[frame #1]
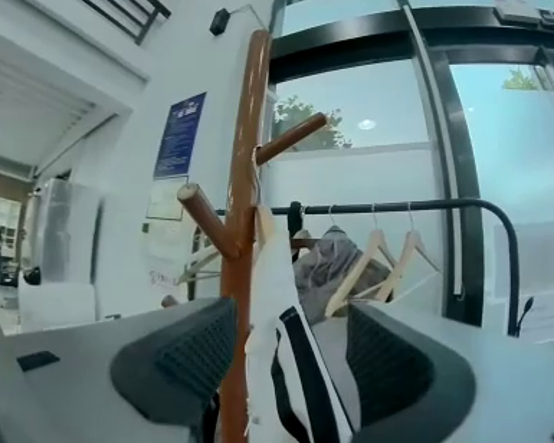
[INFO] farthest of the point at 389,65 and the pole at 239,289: the point at 389,65
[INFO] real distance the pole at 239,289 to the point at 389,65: 140.2 cm
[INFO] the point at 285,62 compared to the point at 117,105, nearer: the point at 285,62
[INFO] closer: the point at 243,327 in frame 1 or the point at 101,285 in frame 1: the point at 243,327 in frame 1
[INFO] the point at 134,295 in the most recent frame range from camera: 109.6 cm
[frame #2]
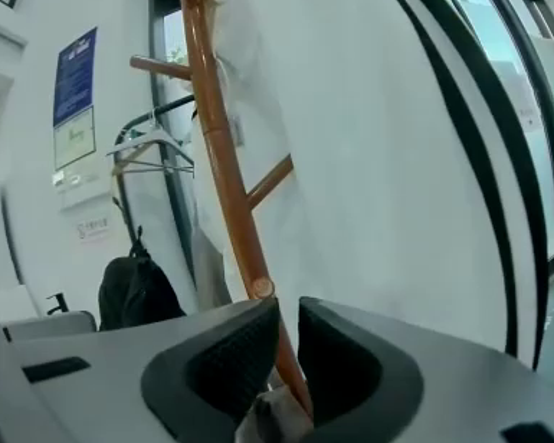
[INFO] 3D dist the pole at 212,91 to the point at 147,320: 66.4 cm
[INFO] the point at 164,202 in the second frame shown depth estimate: 96.7 cm
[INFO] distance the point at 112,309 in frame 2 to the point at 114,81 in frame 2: 89.5 cm
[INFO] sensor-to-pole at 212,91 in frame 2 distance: 22.1 cm
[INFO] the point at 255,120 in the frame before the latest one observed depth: 23.6 cm
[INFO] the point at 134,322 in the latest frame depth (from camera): 57.5 cm
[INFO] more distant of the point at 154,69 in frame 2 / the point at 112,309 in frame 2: the point at 112,309 in frame 2
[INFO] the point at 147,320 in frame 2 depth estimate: 59.3 cm
